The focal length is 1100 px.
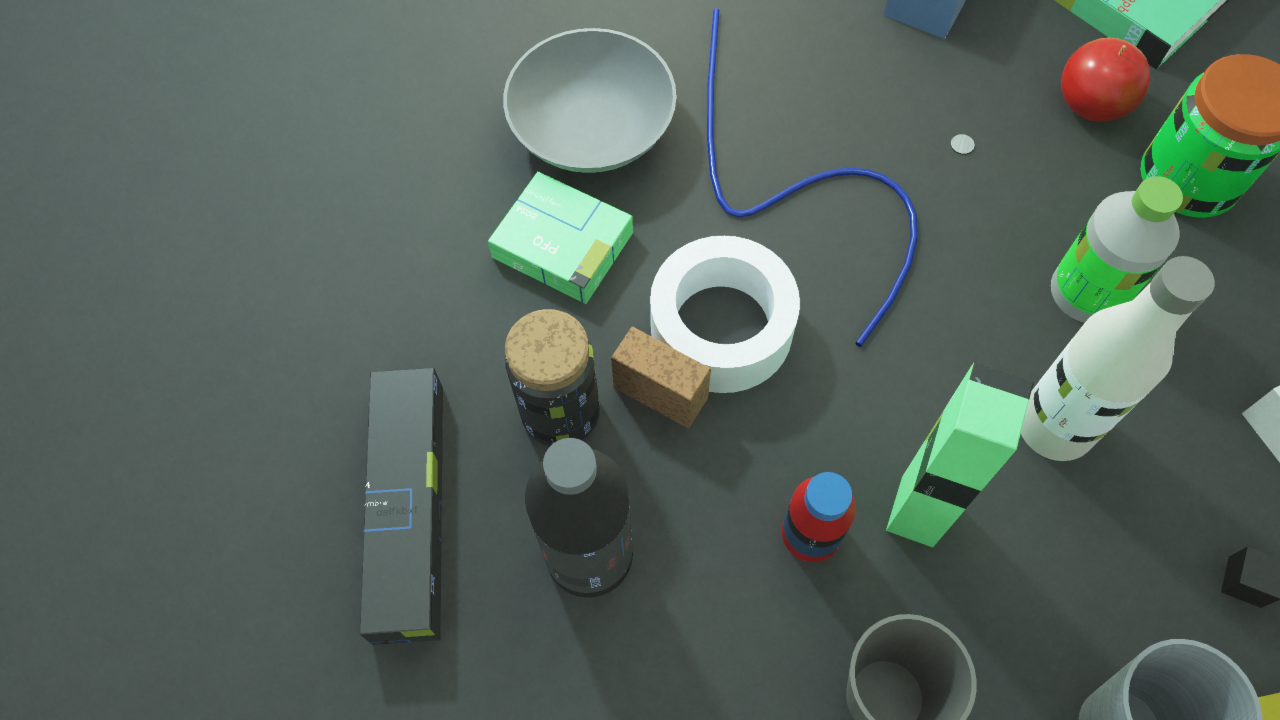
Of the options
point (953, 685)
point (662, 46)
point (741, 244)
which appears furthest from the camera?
point (662, 46)

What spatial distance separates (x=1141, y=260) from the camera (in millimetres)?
794

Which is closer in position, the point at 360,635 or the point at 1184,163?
the point at 360,635

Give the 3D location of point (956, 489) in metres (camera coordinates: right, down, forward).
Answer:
(0.202, 0.082, 0.700)

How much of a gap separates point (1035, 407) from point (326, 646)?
1.783ft

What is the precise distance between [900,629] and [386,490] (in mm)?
370

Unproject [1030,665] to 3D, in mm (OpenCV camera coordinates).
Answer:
(275, 215, 773)

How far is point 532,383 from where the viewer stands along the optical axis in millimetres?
740

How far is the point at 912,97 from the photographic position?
0.981 metres

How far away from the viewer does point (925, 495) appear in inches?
28.65

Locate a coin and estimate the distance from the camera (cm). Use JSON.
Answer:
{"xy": [962, 144], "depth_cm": 95.7}

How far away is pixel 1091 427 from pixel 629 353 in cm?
33.2

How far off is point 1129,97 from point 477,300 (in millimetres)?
569

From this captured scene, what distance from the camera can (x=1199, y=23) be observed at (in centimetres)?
100.1

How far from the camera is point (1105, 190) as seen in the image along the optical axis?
93.7 cm

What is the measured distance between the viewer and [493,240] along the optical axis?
2.931 ft

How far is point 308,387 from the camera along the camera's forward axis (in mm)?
871

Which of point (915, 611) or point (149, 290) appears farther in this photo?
point (149, 290)

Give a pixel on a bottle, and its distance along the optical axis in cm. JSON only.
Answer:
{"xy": [1118, 249], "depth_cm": 79.6}
